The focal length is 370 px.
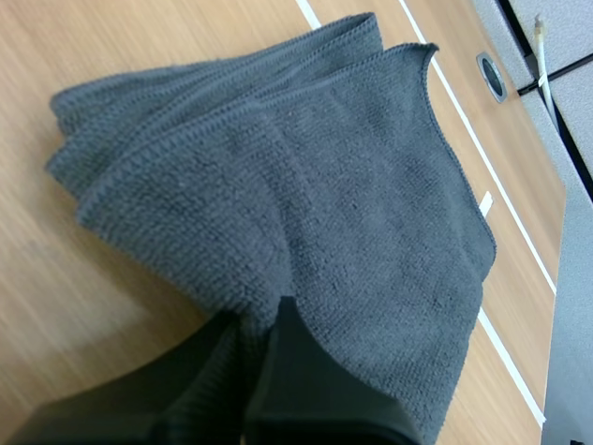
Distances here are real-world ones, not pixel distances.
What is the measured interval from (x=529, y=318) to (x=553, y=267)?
13.1cm

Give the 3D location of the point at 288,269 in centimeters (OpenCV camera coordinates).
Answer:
(-0.3, 1.7, 13.0)

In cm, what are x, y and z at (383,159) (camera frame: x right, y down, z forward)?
(4.7, -3.4, 19.7)

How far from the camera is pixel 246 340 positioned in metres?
0.102

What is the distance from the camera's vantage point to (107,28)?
0.430 feet

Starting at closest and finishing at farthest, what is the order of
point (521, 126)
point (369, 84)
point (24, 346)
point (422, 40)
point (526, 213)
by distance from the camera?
point (24, 346) < point (369, 84) < point (422, 40) < point (526, 213) < point (521, 126)

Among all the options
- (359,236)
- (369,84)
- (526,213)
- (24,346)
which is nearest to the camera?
(24,346)

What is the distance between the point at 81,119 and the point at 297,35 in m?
0.146

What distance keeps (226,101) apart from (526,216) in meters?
0.396

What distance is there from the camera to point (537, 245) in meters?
0.399

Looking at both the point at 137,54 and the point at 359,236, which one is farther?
the point at 359,236

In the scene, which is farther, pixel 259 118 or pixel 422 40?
pixel 422 40

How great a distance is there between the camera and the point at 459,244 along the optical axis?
224mm

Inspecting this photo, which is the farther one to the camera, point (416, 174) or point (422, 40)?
point (422, 40)

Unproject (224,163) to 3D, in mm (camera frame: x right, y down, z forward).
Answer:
(-23, -19, 119)

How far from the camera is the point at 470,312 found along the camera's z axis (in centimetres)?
20.6

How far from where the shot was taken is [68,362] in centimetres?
9.6

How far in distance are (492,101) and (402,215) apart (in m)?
0.345

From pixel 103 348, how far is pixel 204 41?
130 millimetres

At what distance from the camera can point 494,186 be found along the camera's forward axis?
0.361 metres

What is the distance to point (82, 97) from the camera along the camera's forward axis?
10.6cm

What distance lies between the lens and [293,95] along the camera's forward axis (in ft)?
0.517

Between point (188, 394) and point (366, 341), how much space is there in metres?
0.100
